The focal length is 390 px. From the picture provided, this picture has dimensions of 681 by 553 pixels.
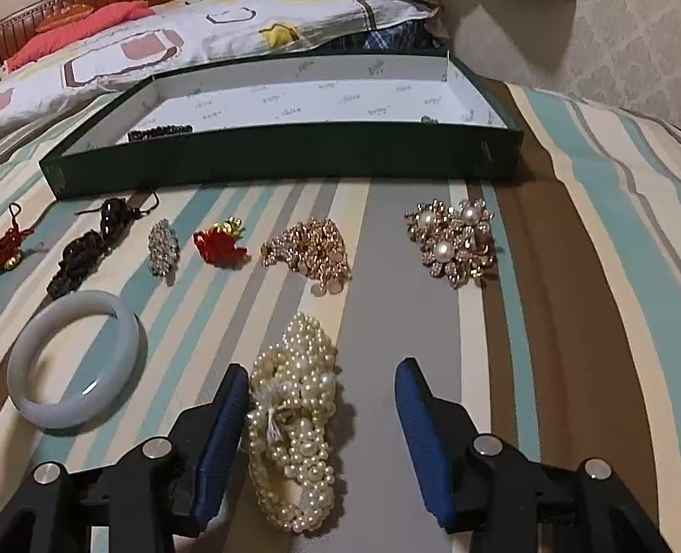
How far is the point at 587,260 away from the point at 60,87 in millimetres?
816

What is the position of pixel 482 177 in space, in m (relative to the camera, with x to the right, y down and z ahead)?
(0.086, -0.059, 0.218)

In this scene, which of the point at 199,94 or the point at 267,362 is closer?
the point at 267,362

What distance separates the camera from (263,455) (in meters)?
0.10

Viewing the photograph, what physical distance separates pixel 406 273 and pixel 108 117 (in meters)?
0.31

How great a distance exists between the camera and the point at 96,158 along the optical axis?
8.34 inches

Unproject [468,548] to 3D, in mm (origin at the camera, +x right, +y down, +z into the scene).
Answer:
(37, 76, 86)

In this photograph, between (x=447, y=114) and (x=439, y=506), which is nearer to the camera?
(x=439, y=506)

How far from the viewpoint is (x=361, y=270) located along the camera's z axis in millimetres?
168

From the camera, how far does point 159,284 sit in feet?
0.55

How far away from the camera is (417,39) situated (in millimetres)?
850

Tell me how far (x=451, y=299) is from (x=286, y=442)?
0.291 feet

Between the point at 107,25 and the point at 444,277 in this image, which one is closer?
the point at 444,277

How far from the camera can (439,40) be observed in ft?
2.92

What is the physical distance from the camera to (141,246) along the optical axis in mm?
188

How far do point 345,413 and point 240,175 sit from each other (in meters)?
0.16

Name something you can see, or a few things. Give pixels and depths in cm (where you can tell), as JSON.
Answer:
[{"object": "shallow dark-green cardboard tray", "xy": [281, 158], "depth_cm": 21.6}, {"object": "dark beaded strand", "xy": [88, 250]}, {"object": "striped cloth", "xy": [616, 288], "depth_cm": 15.2}, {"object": "heaped white pearl bracelet", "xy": [296, 427]}, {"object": "red-and-gold ornament", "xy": [220, 241], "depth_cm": 17.1}, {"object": "pearl-and-crystal brooch", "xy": [454, 237], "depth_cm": 16.4}]

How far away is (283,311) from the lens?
153 mm
